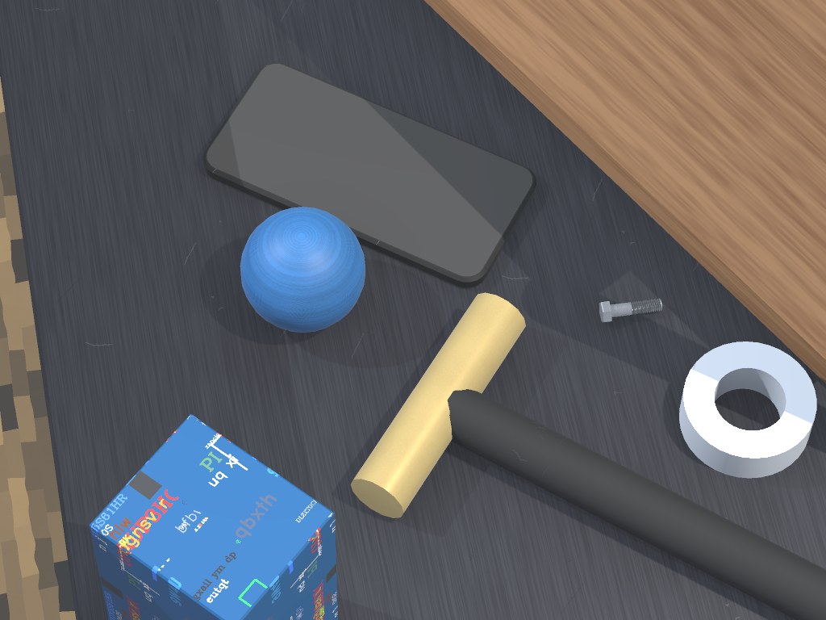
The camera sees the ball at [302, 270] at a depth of 1.16 meters.
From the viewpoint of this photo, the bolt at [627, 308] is 1.20 meters away.
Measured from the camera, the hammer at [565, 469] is 1.14 meters away.
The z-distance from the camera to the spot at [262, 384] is 1.19 meters.
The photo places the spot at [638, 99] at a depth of 1.25 meters.
